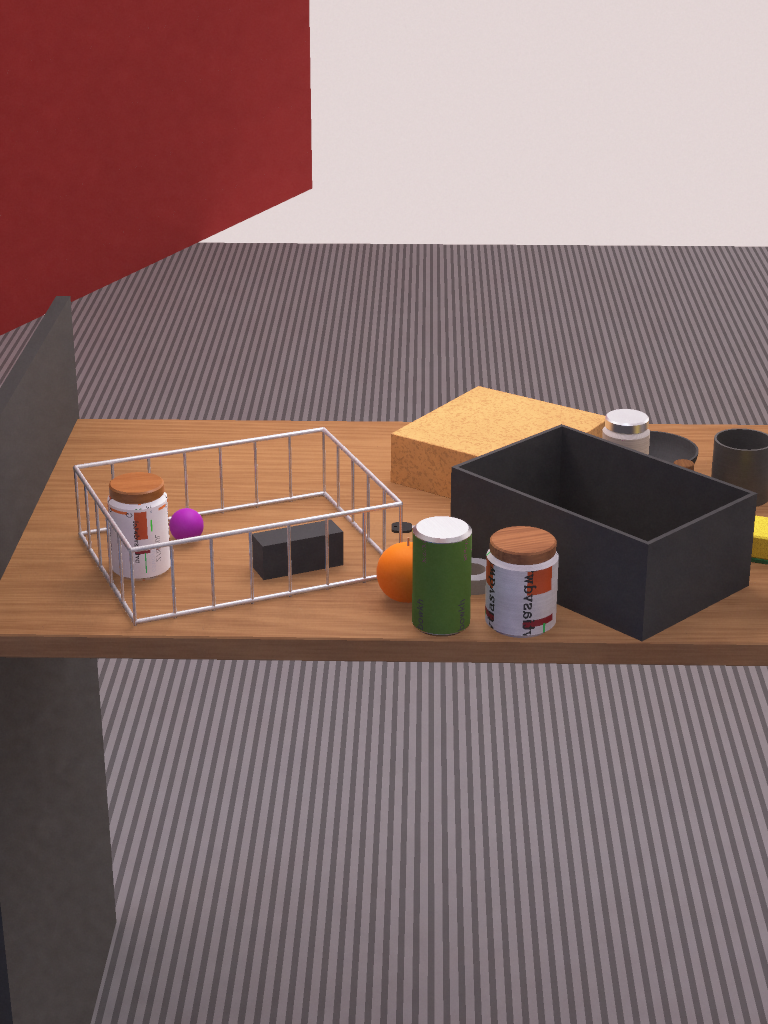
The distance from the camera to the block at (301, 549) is 7.2ft.
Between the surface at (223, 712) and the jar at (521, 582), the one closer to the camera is the jar at (521, 582).
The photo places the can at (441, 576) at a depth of 6.6ft.
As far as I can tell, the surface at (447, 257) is 21.5ft from the camera.
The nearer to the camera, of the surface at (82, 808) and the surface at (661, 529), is the surface at (661, 529).
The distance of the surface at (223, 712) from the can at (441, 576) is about 5.6ft.
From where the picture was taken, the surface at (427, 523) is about 6.7ft away.
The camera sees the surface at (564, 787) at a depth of 11.2ft.
